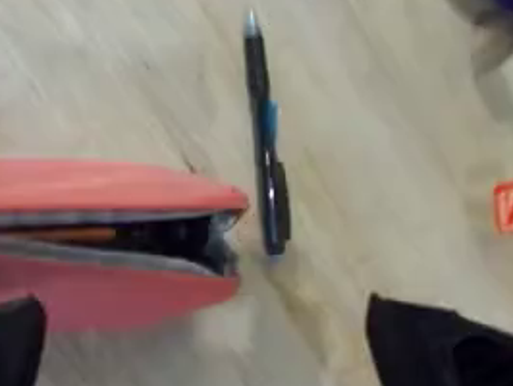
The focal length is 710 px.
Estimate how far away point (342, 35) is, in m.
0.427
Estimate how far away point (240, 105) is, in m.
0.416
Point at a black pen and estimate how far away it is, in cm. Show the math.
Pixel: (263, 134)
Opposite edges: (255, 16), (279, 256)
Apparent size = √((279 − 255)² + (256 − 16)²) = 241 px
Physical size ≈ 14.0 cm
Distance = focal length × physical size ÷ apparent size = 710 × 14.0 ÷ 241 = 41.2 cm
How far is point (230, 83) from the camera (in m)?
0.414
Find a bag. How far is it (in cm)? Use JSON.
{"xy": [2, 236], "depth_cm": 30.4}
